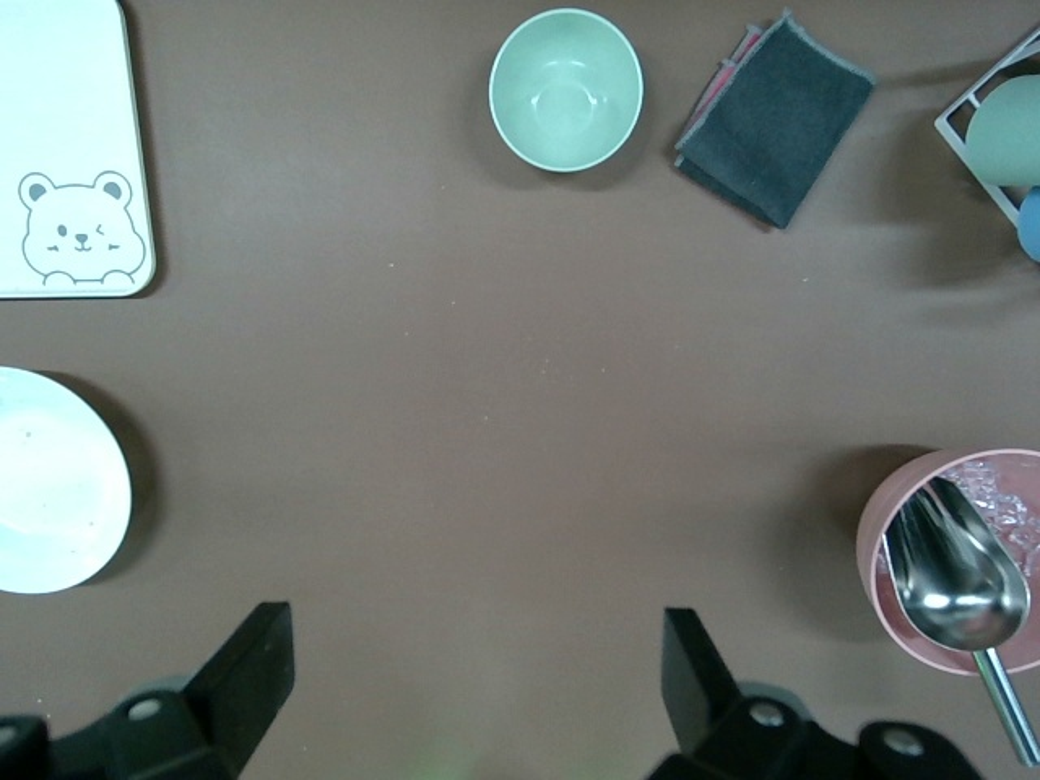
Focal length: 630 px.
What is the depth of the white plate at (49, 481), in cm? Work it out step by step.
Actual size ≈ 20.1 cm
Opposite edges: (65, 387), (65, 589)
Size in pixels = 589 - 387 = 202 px
Depth = focal length × actual size / size in pixels = 630 × 20.1 / 202 = 62.7 cm
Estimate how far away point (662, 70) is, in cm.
53.3
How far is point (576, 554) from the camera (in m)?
0.617
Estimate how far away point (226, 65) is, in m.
0.545
